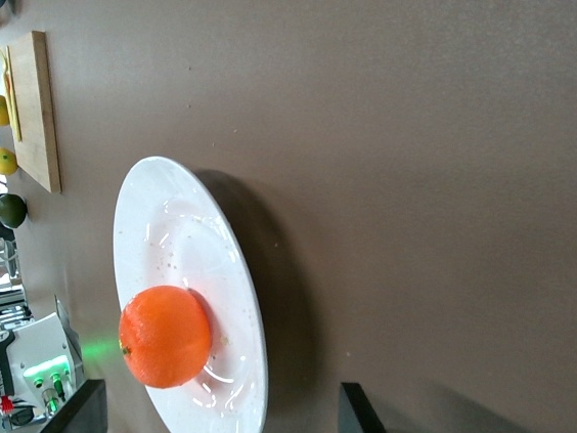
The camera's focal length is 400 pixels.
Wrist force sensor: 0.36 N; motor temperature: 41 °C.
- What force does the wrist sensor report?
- The wrist sensor reports a force of 0.36 N.
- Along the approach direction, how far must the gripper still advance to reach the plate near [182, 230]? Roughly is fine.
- 152 millimetres.
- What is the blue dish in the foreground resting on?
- The dish is white, not blue; it rests on a brownish-grey surface.
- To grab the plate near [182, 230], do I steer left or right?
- Left.
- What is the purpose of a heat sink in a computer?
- A heat sink draws heat away from components such as the processor so that they do not overheat.
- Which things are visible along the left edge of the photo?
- A wooden board, yellow round items, a dark green round item and electronic equipment.
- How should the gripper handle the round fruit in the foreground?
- It should close gently around the middle of the fruit to avoid bruising it or piercing its skin.
